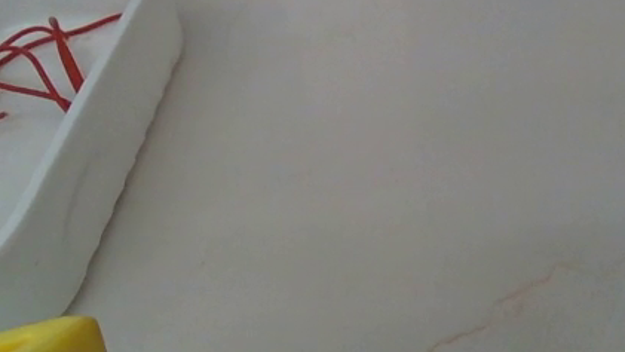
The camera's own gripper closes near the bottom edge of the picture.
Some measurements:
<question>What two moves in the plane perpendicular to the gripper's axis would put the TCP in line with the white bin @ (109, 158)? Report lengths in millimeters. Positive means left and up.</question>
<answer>127, -51</answer>
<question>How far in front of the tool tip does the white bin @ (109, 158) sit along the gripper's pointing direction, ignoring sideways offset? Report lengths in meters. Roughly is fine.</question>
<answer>0.16</answer>
